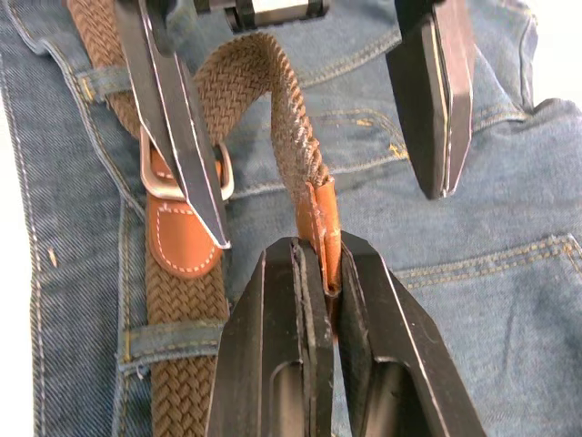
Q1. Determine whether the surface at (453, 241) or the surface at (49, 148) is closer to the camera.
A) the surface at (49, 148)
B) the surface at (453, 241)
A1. A

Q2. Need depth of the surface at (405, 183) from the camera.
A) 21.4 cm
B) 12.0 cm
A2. A

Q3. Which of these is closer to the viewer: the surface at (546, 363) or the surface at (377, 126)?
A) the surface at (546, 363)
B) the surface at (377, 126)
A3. A

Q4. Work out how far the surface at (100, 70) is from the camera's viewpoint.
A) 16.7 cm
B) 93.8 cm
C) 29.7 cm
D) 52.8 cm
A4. A

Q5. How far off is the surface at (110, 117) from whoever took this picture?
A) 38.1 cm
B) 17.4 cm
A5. B

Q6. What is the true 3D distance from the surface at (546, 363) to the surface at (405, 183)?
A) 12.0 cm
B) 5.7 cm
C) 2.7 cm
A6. A

